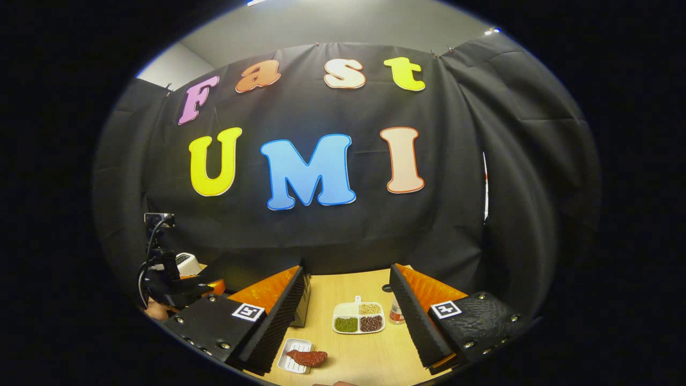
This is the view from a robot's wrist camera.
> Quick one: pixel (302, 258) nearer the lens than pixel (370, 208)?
Yes
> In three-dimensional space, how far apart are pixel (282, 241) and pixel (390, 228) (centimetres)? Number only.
44
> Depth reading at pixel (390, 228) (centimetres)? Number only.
65
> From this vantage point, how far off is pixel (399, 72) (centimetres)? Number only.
59
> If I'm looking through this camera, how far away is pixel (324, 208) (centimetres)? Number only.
62
